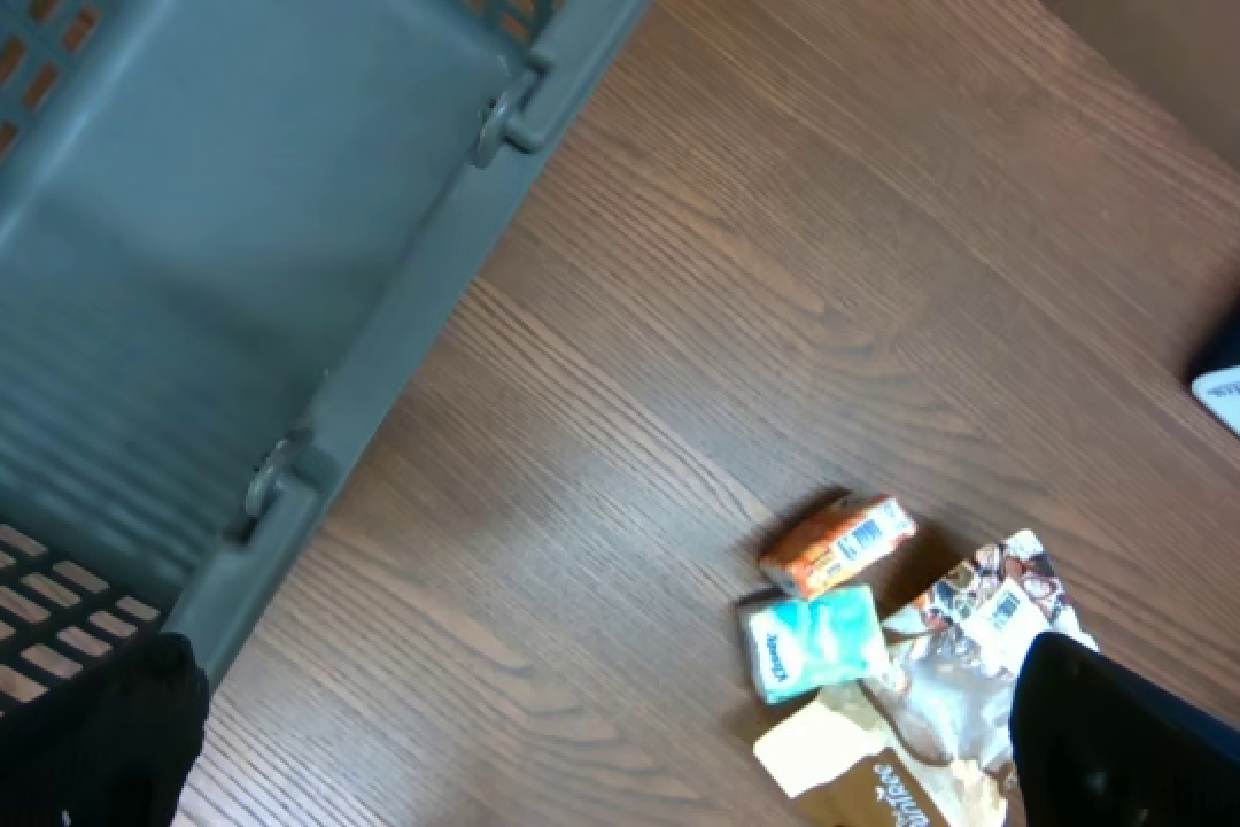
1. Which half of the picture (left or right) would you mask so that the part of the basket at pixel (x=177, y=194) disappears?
Left.
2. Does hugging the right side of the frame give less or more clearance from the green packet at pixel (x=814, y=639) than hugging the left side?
Less.
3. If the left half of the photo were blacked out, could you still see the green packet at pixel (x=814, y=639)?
Yes.
